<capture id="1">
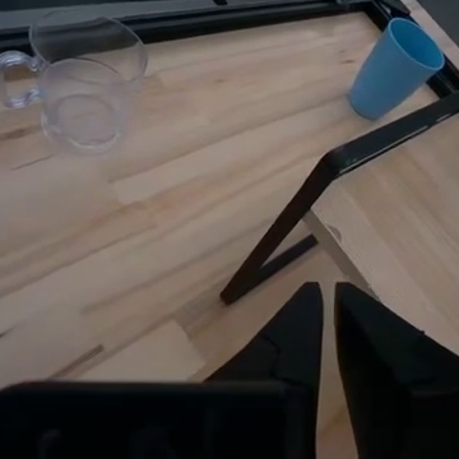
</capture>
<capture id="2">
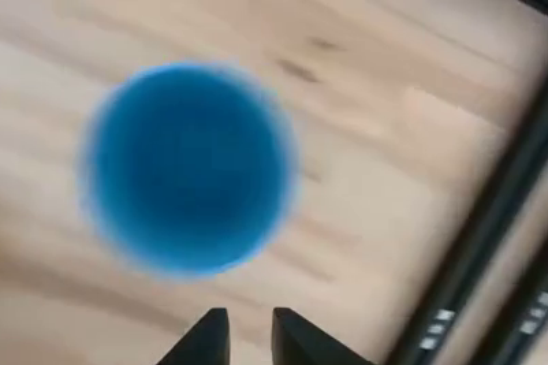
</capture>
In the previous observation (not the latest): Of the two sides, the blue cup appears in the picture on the right.
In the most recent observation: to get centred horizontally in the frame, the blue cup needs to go right.
